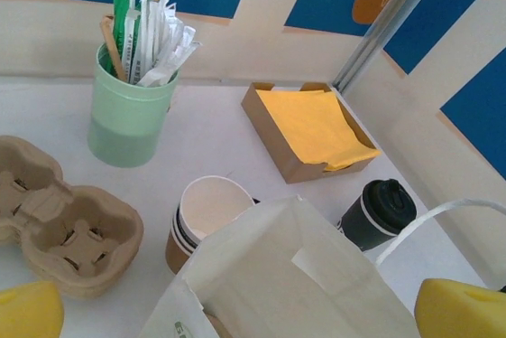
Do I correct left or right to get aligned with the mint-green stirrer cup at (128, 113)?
left
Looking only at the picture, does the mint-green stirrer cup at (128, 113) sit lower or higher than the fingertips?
higher
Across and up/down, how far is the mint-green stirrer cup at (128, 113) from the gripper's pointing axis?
136 mm to the left; 62 mm down
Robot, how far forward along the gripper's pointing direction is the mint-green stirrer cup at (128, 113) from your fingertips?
365 mm
